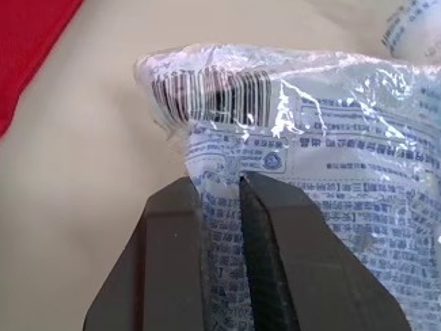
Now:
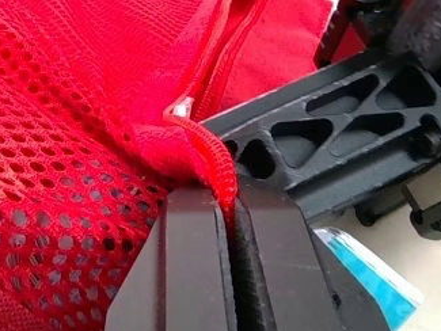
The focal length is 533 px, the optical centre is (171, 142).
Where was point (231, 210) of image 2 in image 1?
on the gripper
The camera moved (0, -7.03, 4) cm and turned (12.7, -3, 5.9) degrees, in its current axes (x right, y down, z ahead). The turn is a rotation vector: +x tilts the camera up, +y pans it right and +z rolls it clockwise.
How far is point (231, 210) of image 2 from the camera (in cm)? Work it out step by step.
Same point in image 1: it moves with the camera, so can't triangulate
Depth ≈ 8.5 cm
